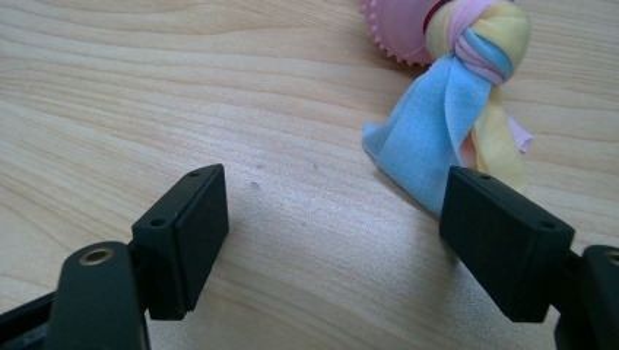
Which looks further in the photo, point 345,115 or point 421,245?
point 345,115

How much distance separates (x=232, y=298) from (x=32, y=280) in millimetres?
61

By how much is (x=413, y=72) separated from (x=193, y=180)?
0.345 feet

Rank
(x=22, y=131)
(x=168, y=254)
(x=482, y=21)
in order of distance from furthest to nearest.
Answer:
(x=22, y=131)
(x=482, y=21)
(x=168, y=254)

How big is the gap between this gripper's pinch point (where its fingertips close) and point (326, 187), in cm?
0.4

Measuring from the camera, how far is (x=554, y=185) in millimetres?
111

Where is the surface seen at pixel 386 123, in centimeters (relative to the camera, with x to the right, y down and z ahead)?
(2.6, -1.8, 10.8)

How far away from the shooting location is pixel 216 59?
140 mm

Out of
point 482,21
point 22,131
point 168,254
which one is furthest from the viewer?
point 22,131

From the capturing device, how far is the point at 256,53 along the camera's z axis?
0.14m

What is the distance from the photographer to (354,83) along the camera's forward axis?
133 mm

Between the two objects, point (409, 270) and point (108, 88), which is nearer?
point (409, 270)

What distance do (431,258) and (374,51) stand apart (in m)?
0.09

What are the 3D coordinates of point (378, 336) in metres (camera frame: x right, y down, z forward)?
(0.020, 0.045, 0.088)

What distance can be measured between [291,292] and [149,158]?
71 millimetres

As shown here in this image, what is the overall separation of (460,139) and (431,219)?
0.090 feet

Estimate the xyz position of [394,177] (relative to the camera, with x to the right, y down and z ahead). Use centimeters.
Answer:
(2.9, 0.1, 10.7)

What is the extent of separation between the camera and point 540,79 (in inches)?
5.33

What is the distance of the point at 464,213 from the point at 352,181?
0.04m

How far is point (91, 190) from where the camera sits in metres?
0.11

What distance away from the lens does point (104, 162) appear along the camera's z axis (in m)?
0.12

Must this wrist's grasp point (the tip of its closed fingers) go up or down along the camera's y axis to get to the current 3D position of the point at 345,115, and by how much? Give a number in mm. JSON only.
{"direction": "up", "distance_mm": 30}

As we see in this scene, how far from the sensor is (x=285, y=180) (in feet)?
0.37

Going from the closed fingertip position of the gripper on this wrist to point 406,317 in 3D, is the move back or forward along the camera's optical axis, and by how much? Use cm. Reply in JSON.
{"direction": "back", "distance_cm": 2.2}

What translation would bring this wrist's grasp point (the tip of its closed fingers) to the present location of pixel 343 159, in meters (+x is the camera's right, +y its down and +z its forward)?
(0.004, -0.012, 0.003)

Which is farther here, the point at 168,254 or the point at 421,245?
the point at 421,245

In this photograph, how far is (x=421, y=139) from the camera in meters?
0.10
